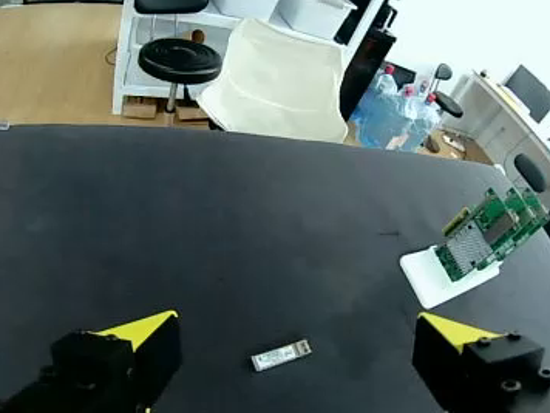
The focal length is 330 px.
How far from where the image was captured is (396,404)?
26.6cm

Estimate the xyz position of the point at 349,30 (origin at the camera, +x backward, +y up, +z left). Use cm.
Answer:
(-156.1, 96.6, -39.9)

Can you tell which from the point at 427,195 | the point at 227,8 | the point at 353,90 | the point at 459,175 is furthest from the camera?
the point at 353,90

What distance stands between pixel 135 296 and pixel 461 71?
320.1 centimetres

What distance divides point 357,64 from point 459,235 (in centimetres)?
181.5

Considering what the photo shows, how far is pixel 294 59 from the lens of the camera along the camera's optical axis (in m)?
1.25

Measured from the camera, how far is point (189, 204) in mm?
342

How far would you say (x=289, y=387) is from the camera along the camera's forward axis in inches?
9.87

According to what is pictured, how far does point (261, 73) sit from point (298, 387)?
1.21 meters

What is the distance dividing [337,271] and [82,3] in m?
3.28

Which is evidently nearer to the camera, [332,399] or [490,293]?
[332,399]

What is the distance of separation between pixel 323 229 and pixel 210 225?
0.14m

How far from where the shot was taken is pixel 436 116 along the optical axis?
198.1 cm

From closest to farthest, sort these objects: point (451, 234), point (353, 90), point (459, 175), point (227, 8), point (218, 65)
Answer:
point (451, 234) → point (459, 175) → point (218, 65) → point (227, 8) → point (353, 90)

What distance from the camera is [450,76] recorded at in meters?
2.27

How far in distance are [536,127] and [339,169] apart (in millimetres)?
2876

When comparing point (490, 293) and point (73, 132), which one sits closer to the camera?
point (73, 132)

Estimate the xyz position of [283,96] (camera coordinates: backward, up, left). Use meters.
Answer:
(-1.279, 0.449, -0.031)

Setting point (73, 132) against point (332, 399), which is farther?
point (73, 132)

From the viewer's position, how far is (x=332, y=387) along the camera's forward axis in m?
0.26

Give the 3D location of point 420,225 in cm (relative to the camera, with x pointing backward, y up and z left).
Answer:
(-47.5, -3.0, -22.9)

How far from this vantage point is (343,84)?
6.534 feet

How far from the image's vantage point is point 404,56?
7.565 feet
